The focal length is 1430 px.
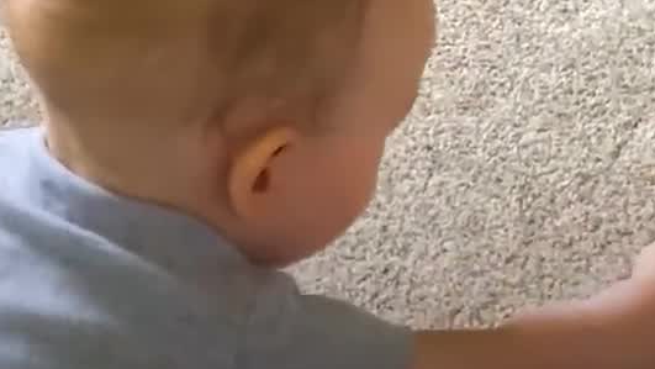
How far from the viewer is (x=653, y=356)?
0.77 meters

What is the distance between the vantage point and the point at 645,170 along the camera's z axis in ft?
2.88

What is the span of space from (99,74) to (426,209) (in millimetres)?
301

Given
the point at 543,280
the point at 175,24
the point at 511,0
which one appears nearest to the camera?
the point at 175,24

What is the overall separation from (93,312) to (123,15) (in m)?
0.14

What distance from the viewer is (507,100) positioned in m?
0.94

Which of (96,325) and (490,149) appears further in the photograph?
(490,149)

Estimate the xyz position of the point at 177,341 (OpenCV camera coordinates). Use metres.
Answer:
(-0.07, 0.07, 0.67)

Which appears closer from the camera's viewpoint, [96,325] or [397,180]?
[96,325]

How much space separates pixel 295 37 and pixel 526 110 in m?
0.34

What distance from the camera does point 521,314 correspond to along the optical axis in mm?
816

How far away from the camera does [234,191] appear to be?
0.67 metres

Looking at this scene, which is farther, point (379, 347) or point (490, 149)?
point (490, 149)

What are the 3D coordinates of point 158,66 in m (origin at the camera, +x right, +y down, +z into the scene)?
(-0.07, -0.05, 0.63)

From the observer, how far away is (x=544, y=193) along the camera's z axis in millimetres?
882

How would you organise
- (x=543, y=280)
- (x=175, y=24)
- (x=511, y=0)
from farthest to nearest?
(x=511, y=0) → (x=543, y=280) → (x=175, y=24)

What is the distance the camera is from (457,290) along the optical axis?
85 cm

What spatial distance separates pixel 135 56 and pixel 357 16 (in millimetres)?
101

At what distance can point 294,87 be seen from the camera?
25.4 inches

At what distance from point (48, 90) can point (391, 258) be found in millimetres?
271

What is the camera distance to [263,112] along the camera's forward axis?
648mm

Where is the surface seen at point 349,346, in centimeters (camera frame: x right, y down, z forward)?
(1, 8, 71)

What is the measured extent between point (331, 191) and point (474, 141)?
0.23 metres
